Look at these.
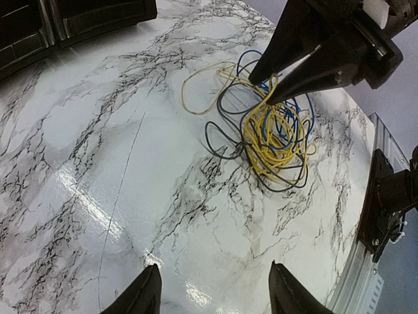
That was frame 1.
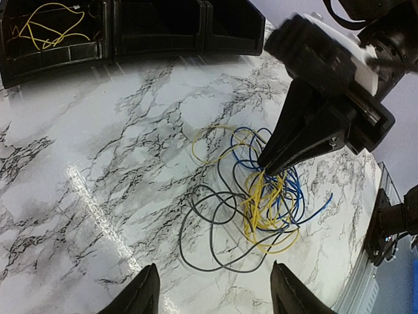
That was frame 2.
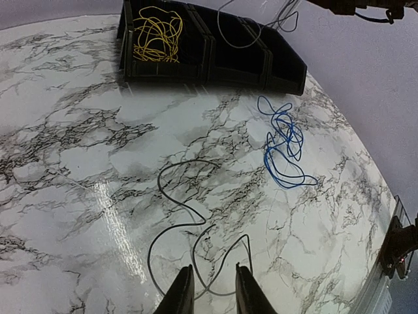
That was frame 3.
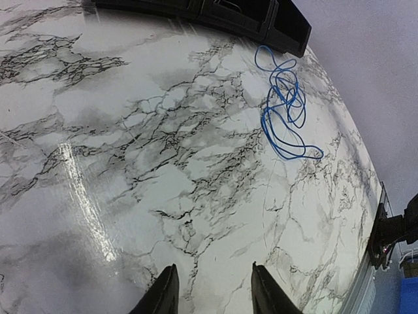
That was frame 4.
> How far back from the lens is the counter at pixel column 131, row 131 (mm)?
160
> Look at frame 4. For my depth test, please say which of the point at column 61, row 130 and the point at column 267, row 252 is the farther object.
point at column 267, row 252
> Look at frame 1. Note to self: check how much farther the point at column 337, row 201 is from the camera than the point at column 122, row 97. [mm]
55
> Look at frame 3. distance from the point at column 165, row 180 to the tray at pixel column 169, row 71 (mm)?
150
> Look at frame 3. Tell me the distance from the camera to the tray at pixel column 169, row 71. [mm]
281
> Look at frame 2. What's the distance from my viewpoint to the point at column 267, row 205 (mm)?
250
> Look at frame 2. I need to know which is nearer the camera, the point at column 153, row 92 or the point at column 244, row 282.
point at column 244, row 282
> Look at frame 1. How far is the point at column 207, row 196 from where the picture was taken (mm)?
195
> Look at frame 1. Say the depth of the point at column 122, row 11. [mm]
189
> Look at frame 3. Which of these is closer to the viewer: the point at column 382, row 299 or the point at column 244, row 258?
point at column 244, row 258
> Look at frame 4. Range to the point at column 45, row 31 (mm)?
138
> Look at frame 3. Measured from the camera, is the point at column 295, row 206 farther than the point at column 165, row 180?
yep
